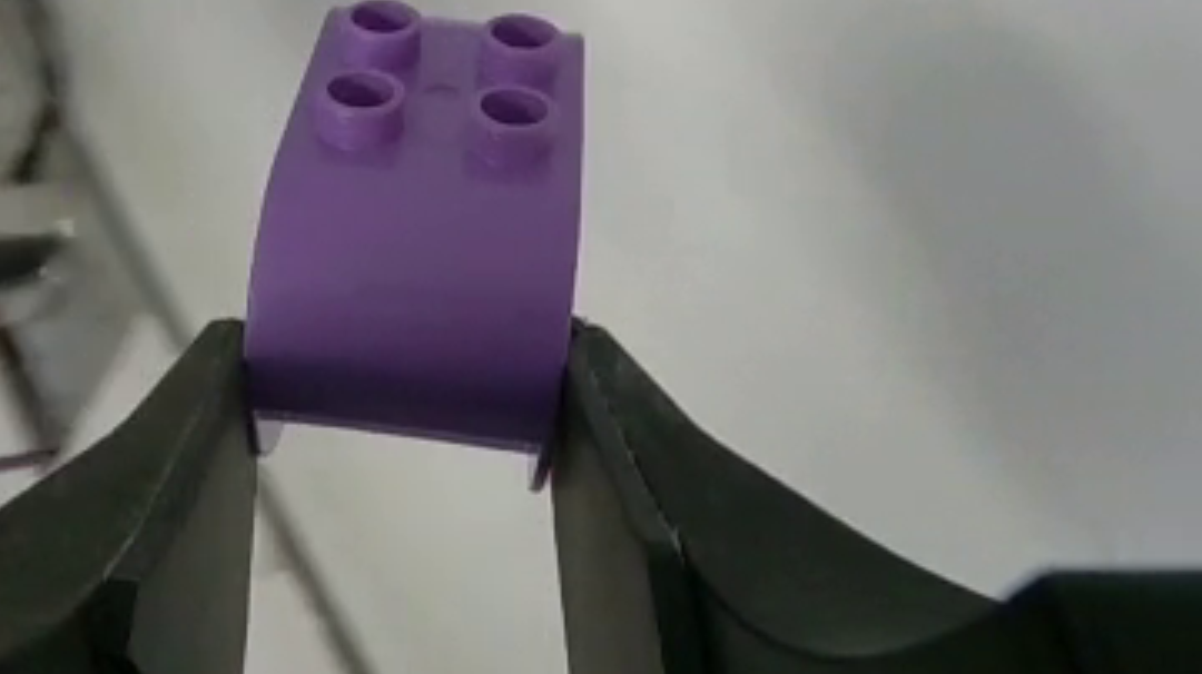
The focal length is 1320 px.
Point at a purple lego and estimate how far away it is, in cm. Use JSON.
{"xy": [419, 225], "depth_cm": 12.9}
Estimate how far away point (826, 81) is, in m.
0.345
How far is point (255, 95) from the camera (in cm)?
51.7
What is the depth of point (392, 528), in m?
0.460
